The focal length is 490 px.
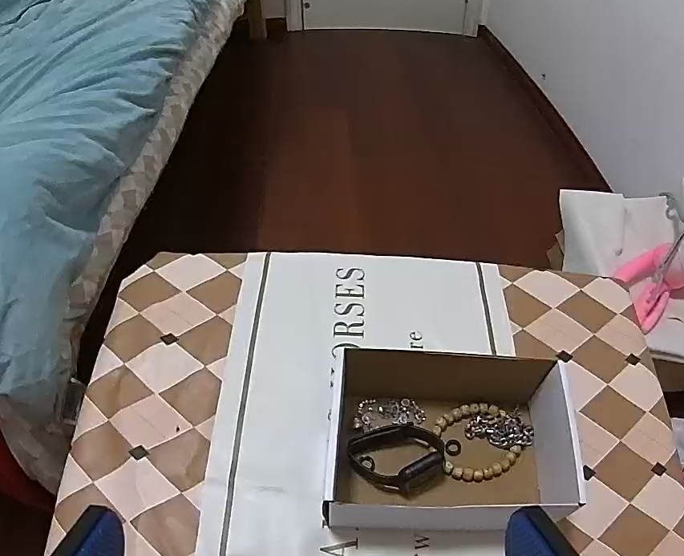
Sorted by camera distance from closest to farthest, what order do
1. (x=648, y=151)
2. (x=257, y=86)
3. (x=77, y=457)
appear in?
(x=77, y=457), (x=648, y=151), (x=257, y=86)

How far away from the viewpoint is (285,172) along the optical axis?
1.387m

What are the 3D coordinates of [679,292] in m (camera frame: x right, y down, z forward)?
(0.691, -0.005, 0.840)

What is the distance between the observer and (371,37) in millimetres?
2173

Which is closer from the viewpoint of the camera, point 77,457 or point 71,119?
point 77,457

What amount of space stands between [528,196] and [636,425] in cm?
106.9

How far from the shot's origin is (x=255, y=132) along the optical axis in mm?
1541

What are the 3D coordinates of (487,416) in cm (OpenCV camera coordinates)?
(12.6, 11.5, 39.6)

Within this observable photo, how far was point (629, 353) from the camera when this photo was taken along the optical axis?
1.482 ft

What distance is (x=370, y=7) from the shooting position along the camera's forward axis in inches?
84.93

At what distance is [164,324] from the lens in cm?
46.3

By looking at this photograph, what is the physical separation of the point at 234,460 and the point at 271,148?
1.240 m

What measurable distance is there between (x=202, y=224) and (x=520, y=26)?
5.079 ft

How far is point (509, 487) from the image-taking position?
1.171ft

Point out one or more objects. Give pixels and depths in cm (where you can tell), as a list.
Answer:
- checked cloth (164, 432): 38.3 cm
- wooden bead bracelet (477, 445)
- black smart band (392, 456)
- open cardboard box (564, 432): 33.0 cm

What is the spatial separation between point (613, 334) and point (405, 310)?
23.0cm

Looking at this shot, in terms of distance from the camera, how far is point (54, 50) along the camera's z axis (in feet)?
2.311

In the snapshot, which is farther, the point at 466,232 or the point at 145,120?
the point at 466,232
